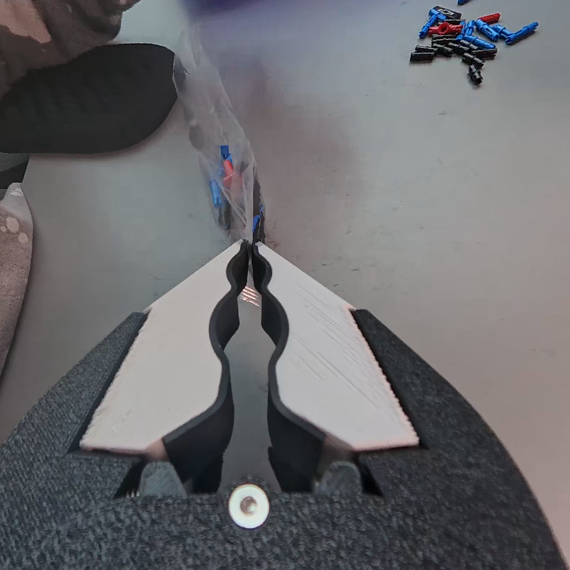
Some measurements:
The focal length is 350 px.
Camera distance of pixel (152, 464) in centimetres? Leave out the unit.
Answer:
6
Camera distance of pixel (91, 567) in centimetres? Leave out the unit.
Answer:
4
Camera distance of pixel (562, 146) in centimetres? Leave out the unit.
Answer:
22
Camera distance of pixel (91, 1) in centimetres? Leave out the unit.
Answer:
28
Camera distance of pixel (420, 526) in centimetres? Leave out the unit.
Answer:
5
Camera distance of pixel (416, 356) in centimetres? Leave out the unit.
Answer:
9
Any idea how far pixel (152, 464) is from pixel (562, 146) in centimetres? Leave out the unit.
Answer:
27
